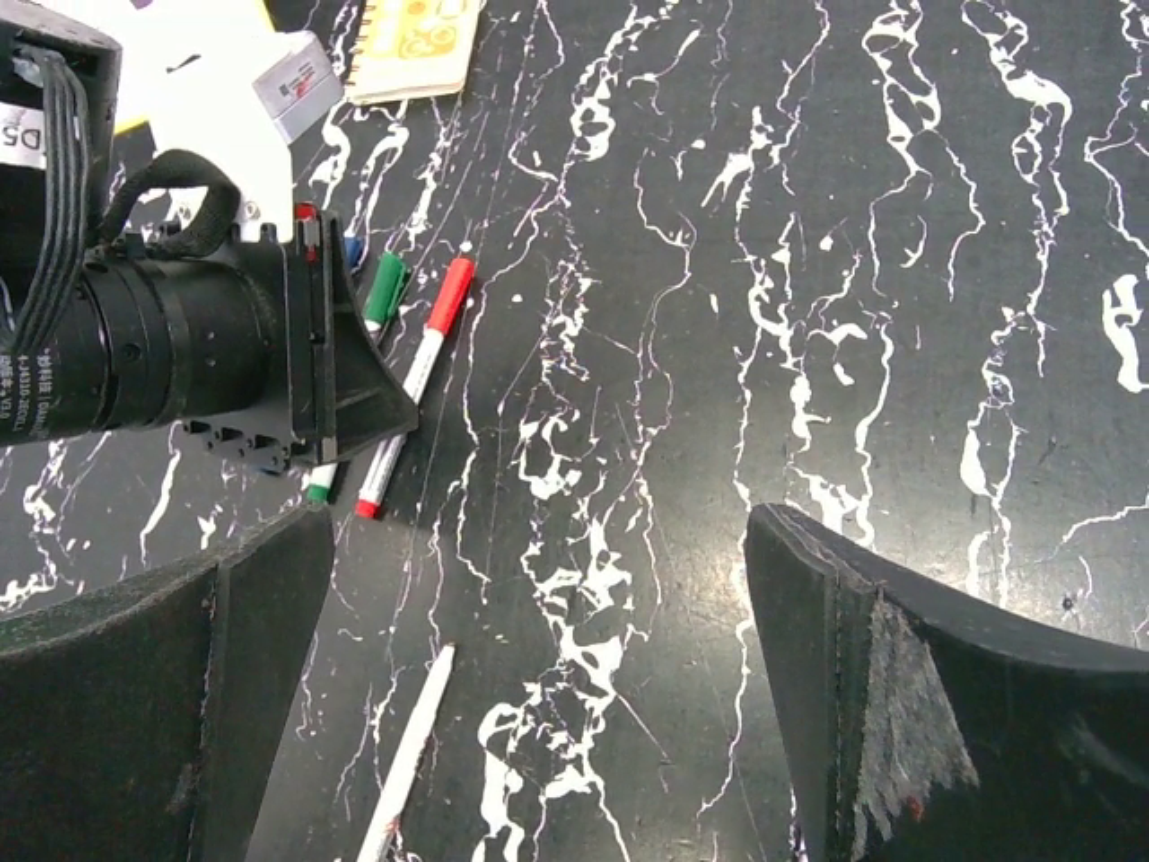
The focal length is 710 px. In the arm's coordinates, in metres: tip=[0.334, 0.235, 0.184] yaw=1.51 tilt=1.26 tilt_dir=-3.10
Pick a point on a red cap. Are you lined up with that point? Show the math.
Red cap: at (456, 279)
Where the gripper would land if it went straight down: (669, 610)
Offset right in the image ~ -0.100 m
Offset up in the image ~ 0.172 m
Image right, in the arm's axes = (cos(yaw), sin(yaw)) = (cos(1.51), sin(1.51)) = (0.061, 0.998)
Image up, in the arm's axes = (-sin(yaw), cos(yaw)) = (-0.998, 0.061)
Move = offset right * image right + offset up * image up = -0.100 * (0.061, 0.998) + 0.172 * (-0.998, 0.061) = (-0.178, -0.089) m
Goal = tip + move = (0.334, 0.235) + (-0.178, -0.089) = (0.156, 0.146) m
Distance to move = sqrt((-0.178)**2 + (-0.089)**2) = 0.199 m
Lined up (within 0.02 m)? 0.199 >= 0.02, so no
